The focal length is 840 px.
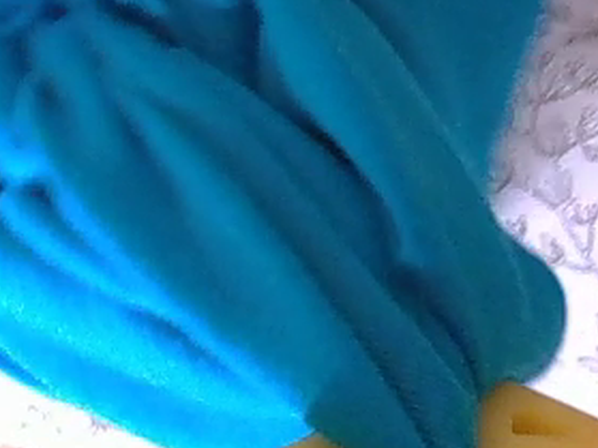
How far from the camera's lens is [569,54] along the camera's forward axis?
0.31m

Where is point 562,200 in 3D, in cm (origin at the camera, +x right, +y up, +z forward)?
(10.0, 0.8, 31.0)

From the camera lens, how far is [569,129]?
311 millimetres

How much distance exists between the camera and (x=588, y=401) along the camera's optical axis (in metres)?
0.30

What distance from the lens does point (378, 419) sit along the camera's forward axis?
8.4 centimetres

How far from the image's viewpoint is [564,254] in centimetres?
30.9

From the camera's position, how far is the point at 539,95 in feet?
1.04

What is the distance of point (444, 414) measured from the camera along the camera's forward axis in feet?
0.28

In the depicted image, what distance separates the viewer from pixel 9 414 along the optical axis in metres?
0.38

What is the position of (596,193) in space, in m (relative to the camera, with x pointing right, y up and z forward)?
(0.113, 0.011, 0.306)

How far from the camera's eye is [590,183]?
0.31 m
